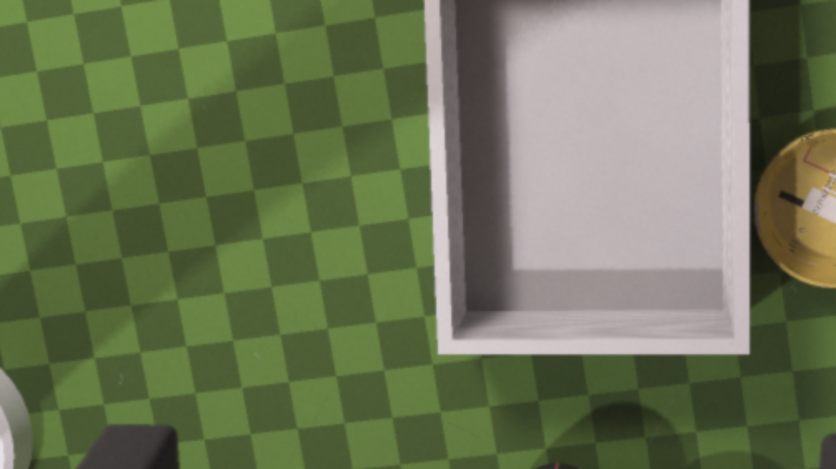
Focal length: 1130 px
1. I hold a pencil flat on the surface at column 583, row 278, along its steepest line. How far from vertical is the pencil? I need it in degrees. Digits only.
90
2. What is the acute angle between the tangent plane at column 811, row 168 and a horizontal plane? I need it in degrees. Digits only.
0
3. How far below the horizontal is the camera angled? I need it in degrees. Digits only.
75
